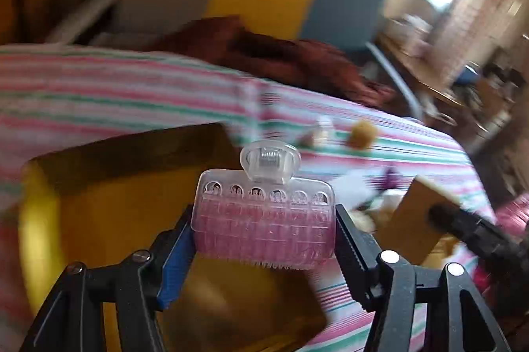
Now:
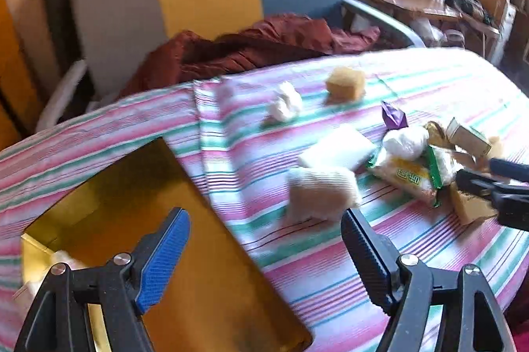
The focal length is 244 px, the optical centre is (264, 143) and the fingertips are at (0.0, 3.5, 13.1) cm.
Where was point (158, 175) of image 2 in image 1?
[199, 155]
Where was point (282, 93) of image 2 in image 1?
[320, 123]
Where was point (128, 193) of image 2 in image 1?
[165, 161]
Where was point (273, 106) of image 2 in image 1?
[310, 131]
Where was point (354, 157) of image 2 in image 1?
[358, 197]
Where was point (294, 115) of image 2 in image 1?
[321, 144]
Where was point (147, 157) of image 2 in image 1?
[195, 137]
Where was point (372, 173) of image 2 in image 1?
[368, 214]
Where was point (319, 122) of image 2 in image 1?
[337, 158]
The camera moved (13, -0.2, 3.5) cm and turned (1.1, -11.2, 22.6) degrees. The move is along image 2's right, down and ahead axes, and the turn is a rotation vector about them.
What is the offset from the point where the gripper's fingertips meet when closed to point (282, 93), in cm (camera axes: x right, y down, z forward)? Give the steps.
Same point in image 1: (320, 123)
Lens distortion: small
Without the rotation = (320, 123) rotated by (-1.1, 11.2, -22.6) degrees = (360, 96)
Parallax in x = 360 - 282 = 78 px
Pixels from centre = 360 - 264 = 96 px
Depth = (focal length * move right - pixels from centre * move ahead) / parallax = (244 * 13 - 96 * 3.5) / 78 = (3172 - 336) / 78 = 2836 / 78 = 36.4 cm
Right of the camera: about 2.7 cm
Down from the camera: about -7.6 cm
From the fingertips = (right, down, depth) - fingertips = (2.7, -7.6, 36.4) - (0.0, 3.5, 13.1) = (2.7, -11.1, 23.3) cm
Would the fingertips close on that exact spot? no
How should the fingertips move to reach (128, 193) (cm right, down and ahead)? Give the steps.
Same point in image 1: (165, 161)
Lens distortion: too large to triangulate
Depth by eye: about 28.9 cm
Right of the camera: about -18.5 cm
Down from the camera: about 6.8 cm
From the fingertips = (right, down, depth) - fingertips = (-18.5, 6.8, 28.9) - (0.0, 3.5, 13.1) = (-18.5, 3.3, 15.8) cm
Would the fingertips close on that exact spot? no
